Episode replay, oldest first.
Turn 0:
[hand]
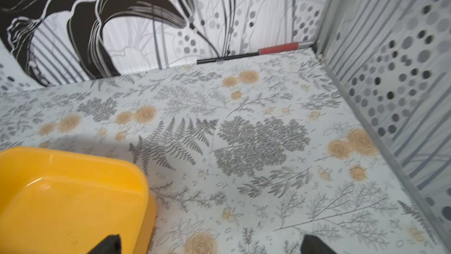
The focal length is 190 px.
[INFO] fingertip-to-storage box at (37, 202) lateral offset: Left by 259 millimetres.
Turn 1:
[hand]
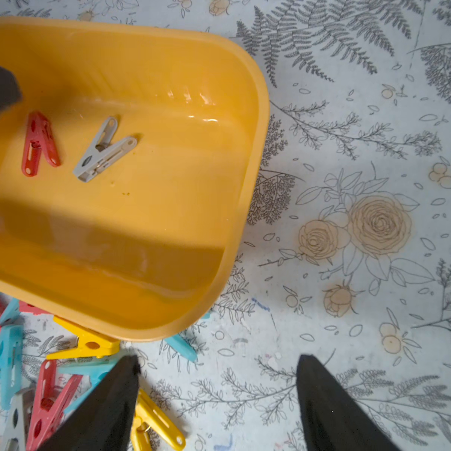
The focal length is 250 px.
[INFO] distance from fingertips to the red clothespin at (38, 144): 244 millimetres.
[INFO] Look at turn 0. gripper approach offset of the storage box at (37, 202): 149 millimetres.
